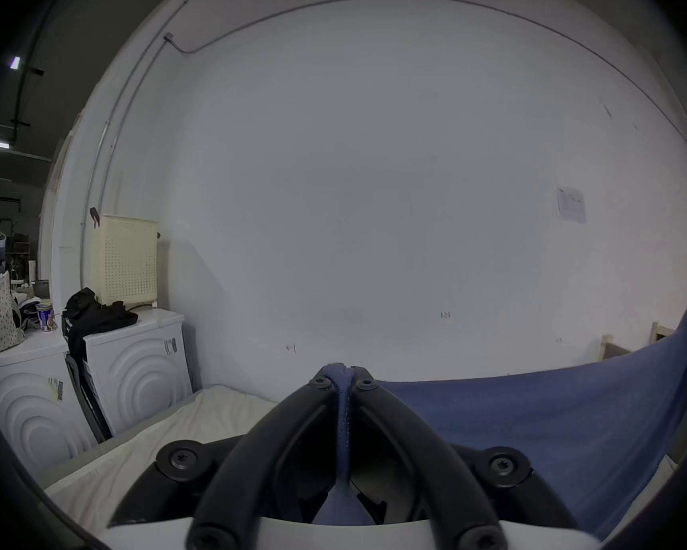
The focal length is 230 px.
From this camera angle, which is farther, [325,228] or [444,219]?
[325,228]

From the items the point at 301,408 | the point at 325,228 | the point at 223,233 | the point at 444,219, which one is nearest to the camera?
the point at 301,408

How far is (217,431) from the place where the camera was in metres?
0.630

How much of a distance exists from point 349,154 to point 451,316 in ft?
2.606

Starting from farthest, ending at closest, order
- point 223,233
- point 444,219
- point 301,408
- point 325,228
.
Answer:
point 223,233 → point 325,228 → point 444,219 → point 301,408

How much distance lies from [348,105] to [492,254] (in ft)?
3.014

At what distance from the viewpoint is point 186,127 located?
108.0 centimetres

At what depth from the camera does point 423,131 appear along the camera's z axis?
808 millimetres

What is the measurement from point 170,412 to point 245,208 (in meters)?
0.989

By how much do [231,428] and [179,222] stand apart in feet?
3.736

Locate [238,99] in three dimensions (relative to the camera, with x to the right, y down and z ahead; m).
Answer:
(-0.632, -1.033, 0.982)

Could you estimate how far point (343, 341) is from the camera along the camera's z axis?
0.924 m

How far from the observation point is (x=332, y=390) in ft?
0.290

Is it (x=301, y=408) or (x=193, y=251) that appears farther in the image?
(x=193, y=251)

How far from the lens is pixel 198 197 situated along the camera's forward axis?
3.504 feet

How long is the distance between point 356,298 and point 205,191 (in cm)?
100.0

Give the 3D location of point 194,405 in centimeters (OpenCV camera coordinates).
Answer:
(-64.3, 56.7, 73.8)

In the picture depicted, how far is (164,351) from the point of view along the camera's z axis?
83.9cm

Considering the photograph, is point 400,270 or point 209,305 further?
point 209,305

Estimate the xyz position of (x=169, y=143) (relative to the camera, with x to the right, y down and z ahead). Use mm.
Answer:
(-1250, -924, 1124)

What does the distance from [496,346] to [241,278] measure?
1.191 m

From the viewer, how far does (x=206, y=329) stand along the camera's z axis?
109.1cm

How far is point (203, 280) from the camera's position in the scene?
1.081 m
